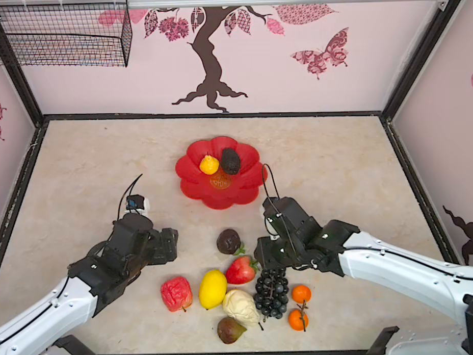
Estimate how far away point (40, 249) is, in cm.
94.0
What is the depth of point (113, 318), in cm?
83.3
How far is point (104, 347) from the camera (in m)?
0.80
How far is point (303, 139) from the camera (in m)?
1.18
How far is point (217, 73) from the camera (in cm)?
116.8
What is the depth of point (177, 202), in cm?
102.2
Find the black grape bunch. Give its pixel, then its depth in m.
(272, 287), 0.843 m
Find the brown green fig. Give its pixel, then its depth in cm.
(229, 330), 77.3 cm
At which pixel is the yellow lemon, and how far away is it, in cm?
(213, 285), 83.2 cm
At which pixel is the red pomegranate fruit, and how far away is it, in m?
(177, 293), 0.808 m
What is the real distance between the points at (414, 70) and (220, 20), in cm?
60.6
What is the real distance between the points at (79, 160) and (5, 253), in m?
0.33
